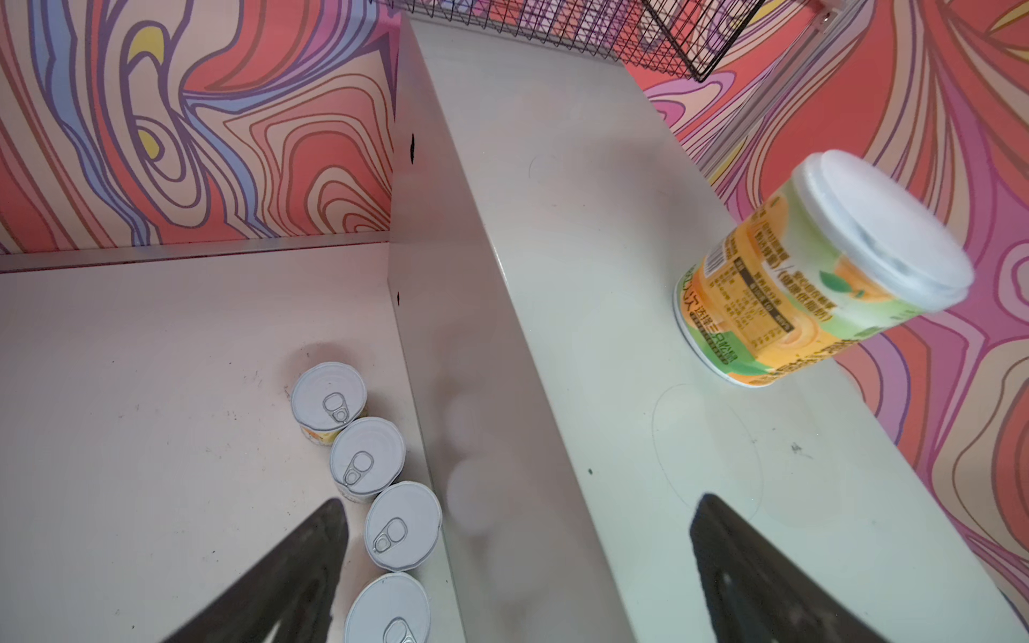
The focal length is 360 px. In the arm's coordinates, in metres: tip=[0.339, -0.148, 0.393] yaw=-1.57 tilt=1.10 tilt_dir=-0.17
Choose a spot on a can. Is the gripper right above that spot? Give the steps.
Can: pixel (366, 461)
Going straight down, the gripper lands at: (403, 566)
Gap right in the image ≈ -0.053 m
Gap up in the image ≈ 0.087 m
Image right, in the arm's axes = (cos(yaw), sin(yaw)) = (cos(-1.57), sin(-1.57)) = (0.001, -1.000)
Image up, in the arm's axes = (-sin(yaw), cos(yaw)) = (1.000, 0.001)
Move = gap right * image right + gap up * image up = -0.053 * (0.001, -1.000) + 0.087 * (1.000, 0.001) = (0.087, 0.053) m
New position = tip + move = (0.339, -0.148) + (0.087, 0.053) = (0.426, -0.095) m
Distance to move = sqrt(0.087^2 + 0.053^2) = 0.102 m
Lined up (within 0.02 m)? 0.102 >= 0.02, so no
